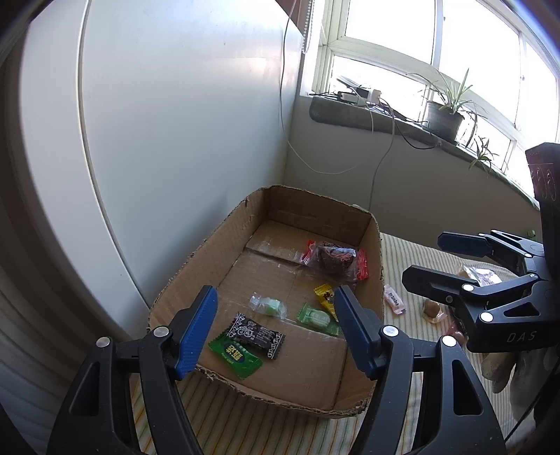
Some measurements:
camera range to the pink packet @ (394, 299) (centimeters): 24
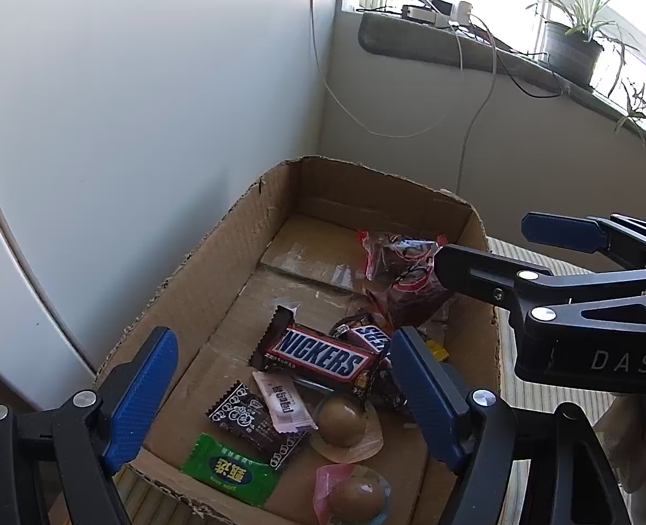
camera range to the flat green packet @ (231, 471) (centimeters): 14
